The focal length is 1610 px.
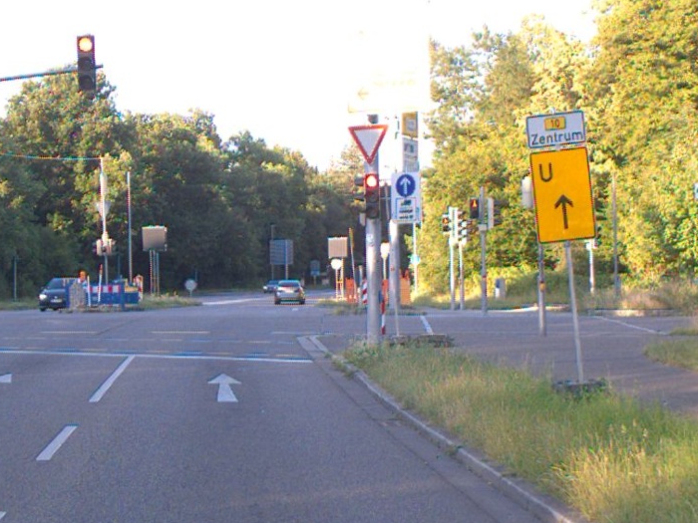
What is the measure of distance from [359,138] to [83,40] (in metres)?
7.30

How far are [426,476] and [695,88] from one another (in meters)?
64.4

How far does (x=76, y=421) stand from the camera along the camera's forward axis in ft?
53.7

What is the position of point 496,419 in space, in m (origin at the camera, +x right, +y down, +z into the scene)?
(1.20, 1.24, 13.33)

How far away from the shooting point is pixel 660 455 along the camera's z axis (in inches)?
453

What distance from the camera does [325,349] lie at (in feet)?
101

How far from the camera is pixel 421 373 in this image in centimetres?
2030

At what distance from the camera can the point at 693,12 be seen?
7688 centimetres

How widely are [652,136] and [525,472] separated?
66.7 metres

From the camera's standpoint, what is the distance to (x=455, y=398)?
52.6ft

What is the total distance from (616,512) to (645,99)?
7163 cm

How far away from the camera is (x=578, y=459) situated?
421 inches

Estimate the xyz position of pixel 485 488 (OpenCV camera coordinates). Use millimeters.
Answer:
(986, 1579, 11841)

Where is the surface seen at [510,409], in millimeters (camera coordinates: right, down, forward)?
(1420, 1262, 14444)

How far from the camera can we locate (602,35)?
77.7 m

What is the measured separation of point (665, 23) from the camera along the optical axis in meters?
79.5
